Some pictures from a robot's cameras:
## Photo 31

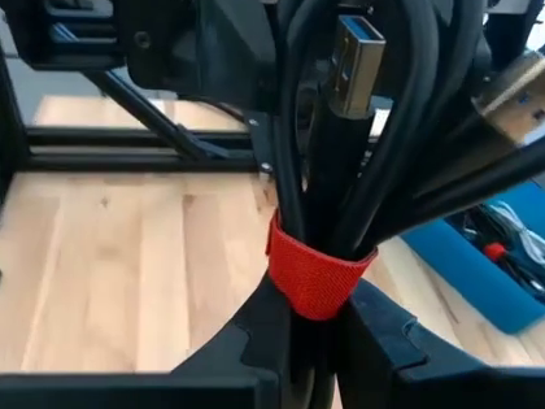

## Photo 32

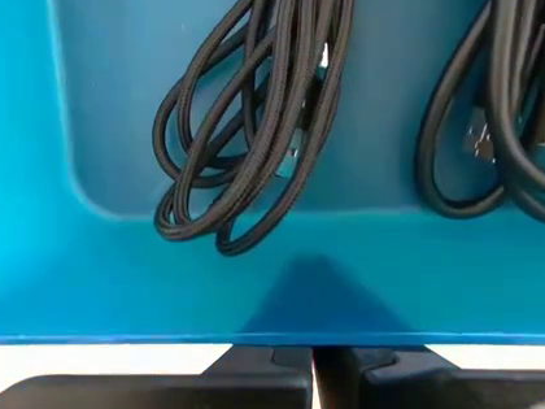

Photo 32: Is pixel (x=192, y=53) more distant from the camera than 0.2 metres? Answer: no
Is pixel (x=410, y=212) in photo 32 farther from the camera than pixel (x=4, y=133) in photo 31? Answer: no
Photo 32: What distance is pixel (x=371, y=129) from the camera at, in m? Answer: 0.128 metres
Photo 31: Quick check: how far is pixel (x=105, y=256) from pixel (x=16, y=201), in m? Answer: 0.131 metres
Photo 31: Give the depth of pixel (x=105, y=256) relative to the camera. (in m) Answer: 0.434 metres
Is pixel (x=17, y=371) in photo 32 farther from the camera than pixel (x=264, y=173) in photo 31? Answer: no
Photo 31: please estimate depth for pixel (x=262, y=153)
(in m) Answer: 0.570 metres
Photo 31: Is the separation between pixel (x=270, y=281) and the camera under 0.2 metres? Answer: yes
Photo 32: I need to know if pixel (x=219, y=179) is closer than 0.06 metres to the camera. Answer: no
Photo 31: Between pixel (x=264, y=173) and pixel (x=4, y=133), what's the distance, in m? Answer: 0.305 metres
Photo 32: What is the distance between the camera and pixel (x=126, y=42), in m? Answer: 0.129 metres
